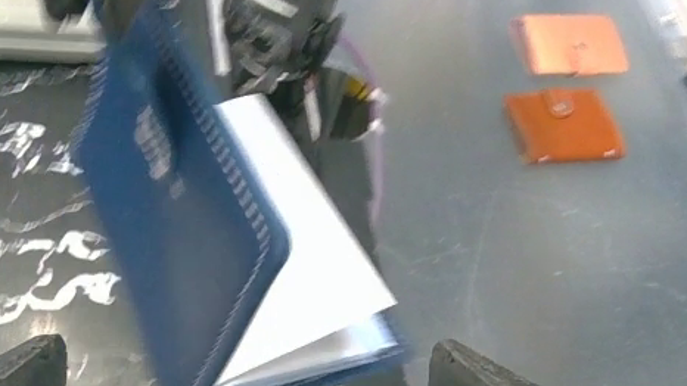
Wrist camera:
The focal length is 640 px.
In the gripper's forward direction, the gap from the tips to the card holder @ (190, 232) measures one centimetre.
Relative to the jaws, the side-to-side position of the card holder @ (190, 232) is one centimetre to the left.
